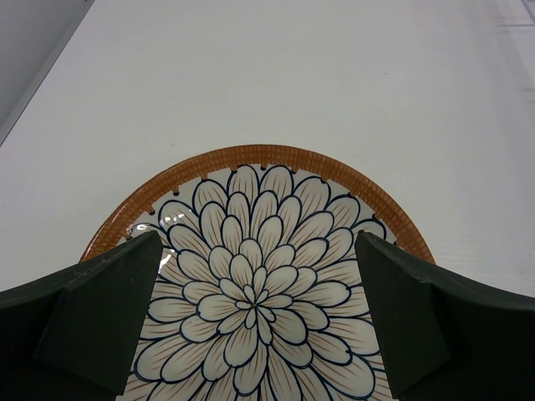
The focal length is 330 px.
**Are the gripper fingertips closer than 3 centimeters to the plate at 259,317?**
No

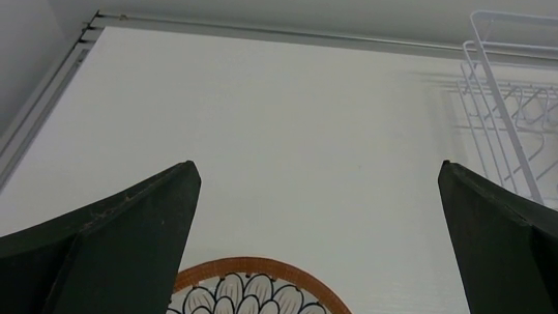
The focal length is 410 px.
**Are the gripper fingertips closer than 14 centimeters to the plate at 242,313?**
No

